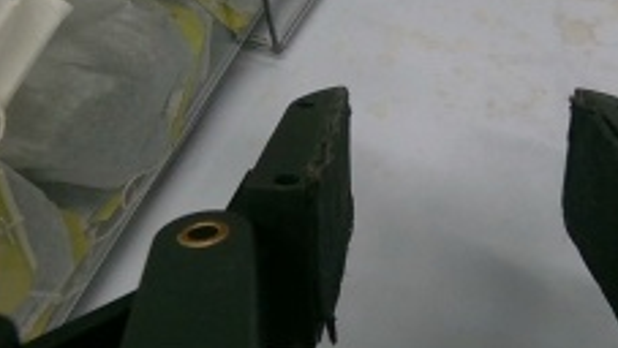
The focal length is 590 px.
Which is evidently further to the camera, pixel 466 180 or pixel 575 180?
pixel 466 180

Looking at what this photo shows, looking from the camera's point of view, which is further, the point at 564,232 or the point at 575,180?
the point at 564,232

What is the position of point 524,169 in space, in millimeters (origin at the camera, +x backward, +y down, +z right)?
(-130, -1, 49)

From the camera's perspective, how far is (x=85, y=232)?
0.120 meters

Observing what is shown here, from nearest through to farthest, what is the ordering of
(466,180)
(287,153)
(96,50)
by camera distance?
(287,153) → (96,50) → (466,180)

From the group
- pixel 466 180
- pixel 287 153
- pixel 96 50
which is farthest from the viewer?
pixel 466 180

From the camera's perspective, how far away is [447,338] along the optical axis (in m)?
0.113

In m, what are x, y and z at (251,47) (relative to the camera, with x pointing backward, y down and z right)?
(-0.158, -0.034, -0.015)

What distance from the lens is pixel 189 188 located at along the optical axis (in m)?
0.138

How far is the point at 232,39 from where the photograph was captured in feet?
0.489

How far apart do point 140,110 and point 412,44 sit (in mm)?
71

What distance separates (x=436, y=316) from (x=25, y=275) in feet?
0.235

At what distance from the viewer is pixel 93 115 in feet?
0.366

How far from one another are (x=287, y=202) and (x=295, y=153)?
0.033 feet

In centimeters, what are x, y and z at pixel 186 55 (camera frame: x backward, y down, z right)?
(-12.9, -2.5, -2.5)

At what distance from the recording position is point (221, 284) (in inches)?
2.56

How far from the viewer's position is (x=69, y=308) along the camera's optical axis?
0.123 meters

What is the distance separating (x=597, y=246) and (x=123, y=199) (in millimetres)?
90

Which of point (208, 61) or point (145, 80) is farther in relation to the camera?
point (208, 61)

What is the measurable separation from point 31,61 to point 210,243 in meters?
0.044

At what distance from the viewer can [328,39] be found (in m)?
0.158

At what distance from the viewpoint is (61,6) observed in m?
0.093

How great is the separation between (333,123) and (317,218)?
0.019 m
